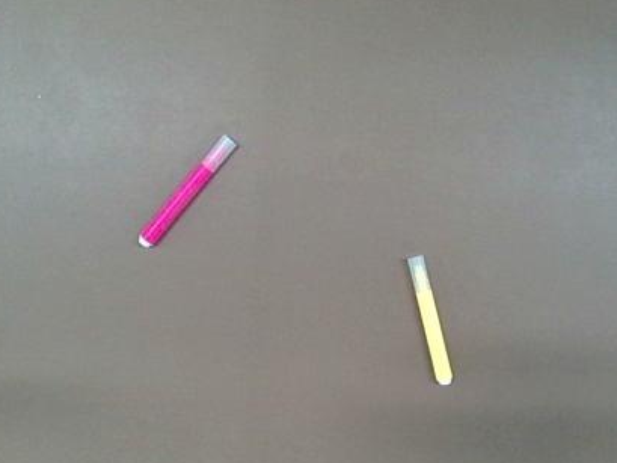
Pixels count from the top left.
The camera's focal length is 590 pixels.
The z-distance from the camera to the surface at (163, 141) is 572 millimeters.
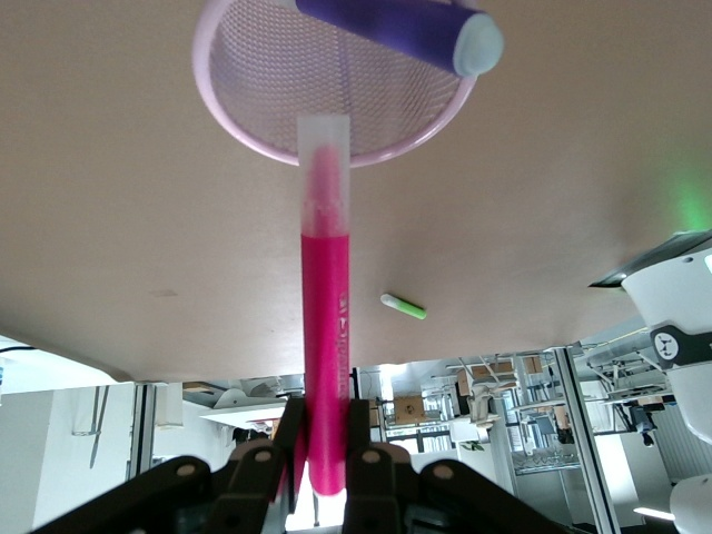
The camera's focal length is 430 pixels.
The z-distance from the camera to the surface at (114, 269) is 467 millimeters.
